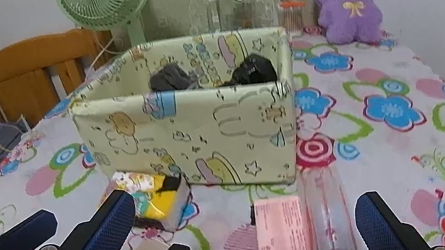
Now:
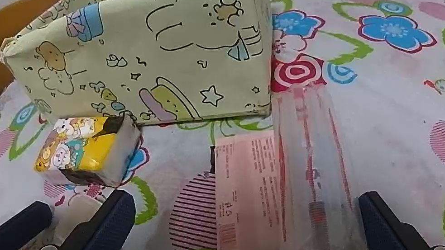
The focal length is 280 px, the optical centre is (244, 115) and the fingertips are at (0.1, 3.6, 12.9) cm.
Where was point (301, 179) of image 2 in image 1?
[323, 234]
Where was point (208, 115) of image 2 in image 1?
[248, 182]
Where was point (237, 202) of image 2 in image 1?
[274, 246]
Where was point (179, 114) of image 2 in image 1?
[224, 179]
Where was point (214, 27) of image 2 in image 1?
[263, 123]
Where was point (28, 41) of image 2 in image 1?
[102, 107]
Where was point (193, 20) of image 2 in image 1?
[249, 117]
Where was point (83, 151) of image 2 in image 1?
[148, 203]
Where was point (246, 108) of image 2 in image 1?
[277, 178]
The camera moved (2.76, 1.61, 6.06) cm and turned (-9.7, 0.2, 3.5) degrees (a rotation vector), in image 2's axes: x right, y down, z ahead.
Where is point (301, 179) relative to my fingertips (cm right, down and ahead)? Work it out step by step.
Match in image 1: (323, 234)
Lens distortion: too large to triangulate
Depth by eye ~ 14.2 cm
Right of the camera = (x - centre x) * depth / focal length = (301 - 244) * 14.2 / 280 = 2.9 cm
Down from the camera = (y - centre y) * depth / focal length = (179 - 115) * 14.2 / 280 = 3.2 cm
Offset = (right, down, depth) - fingertips = (2.9, 3.2, 14.2) - (0.1, 3.6, 12.9) = (2.8, -0.4, 1.3) cm
Between the fingers? maybe
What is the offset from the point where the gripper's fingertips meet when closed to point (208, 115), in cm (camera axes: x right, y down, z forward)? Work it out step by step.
Match in image 1: (248, 182)
Lens distortion: small
Corrected for the turn = (248, 182) rotated by (9.7, -0.2, -3.5) degrees = (249, 133)
Shift in x = 249 - 208 = 41 px
Pixels from centre = 249 - 244 = 5 px
Depth = (focal length * move right - pixels from centre * move ahead) / shift = (280 * 2.76 - 5 * 6.06) / 41 = (772.8 - 30.3) / 41 = 742.5 / 41 = 18.1 cm
Right of the camera = (x - centre x) * depth / focal length = (208 - 244) * 18.1 / 280 = -2.3 cm
Down from the camera = (y - centre y) * depth / focal length = (115 - 115) * 18.1 / 280 = 0.0 cm
Offset = (right, down, depth) - fingertips = (-2.3, 0.0, 18.1) - (0.1, 3.6, 12.9) = (-2.4, -3.6, 5.2) cm
Between the fingers? no
